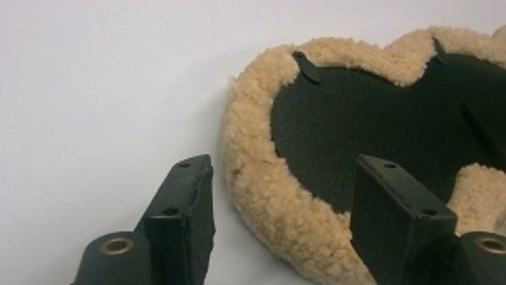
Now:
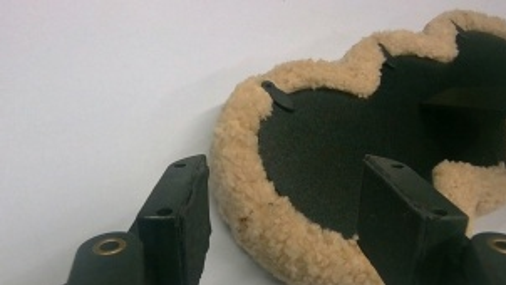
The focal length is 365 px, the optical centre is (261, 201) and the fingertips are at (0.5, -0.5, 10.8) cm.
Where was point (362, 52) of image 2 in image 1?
[411, 42]
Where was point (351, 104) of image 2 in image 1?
[384, 90]
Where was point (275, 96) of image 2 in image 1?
[303, 67]
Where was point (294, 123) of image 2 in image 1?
[316, 95]
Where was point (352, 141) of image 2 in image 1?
[374, 125]
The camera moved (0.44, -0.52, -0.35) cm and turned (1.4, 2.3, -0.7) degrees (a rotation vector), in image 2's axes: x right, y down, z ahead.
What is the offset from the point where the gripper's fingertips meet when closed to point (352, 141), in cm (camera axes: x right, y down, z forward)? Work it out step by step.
Match in image 1: (374, 125)
Lens distortion: small
With the camera's turn undone = (374, 125) rotated by (-1.4, -2.3, 0.7) degrees = (358, 136)
Shift in x = 358 − 352 = 6 px, too small to triangulate
Depth by eye ≈ 18.2 cm
Right of the camera = (x − centre x) × depth ÷ focal length = (352 − 261) × 18.2 ÷ 365 = 4.5 cm
Down from the camera = (y − centre y) × depth ÷ focal length = (141 − 201) × 18.2 ÷ 365 = -3.0 cm
Offset = (right, down, depth) − fingertips = (4.5, -3.0, 18.2) − (0.5, -0.5, 10.8) = (4.0, -2.5, 7.4) cm
Between the fingers? no
